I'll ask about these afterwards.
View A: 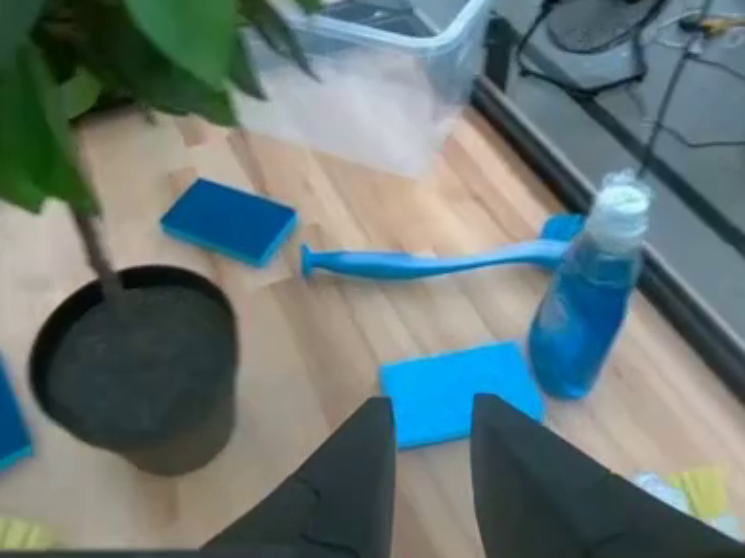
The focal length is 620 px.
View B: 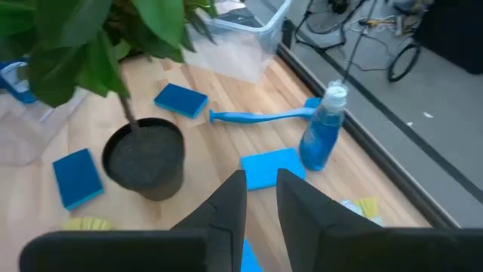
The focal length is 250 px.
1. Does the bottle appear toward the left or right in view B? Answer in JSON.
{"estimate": "right"}
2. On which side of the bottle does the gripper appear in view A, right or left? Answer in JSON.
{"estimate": "left"}
